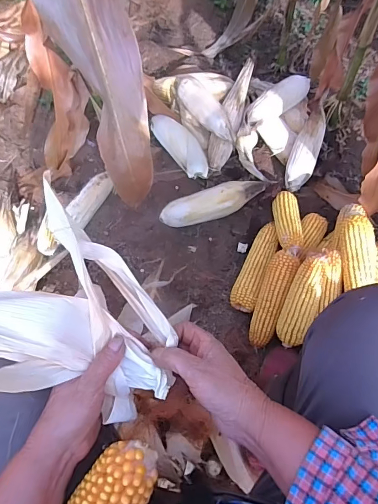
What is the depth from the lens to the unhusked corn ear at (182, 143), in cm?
99.1
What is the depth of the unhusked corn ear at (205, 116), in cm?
98.5
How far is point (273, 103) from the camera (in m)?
0.959
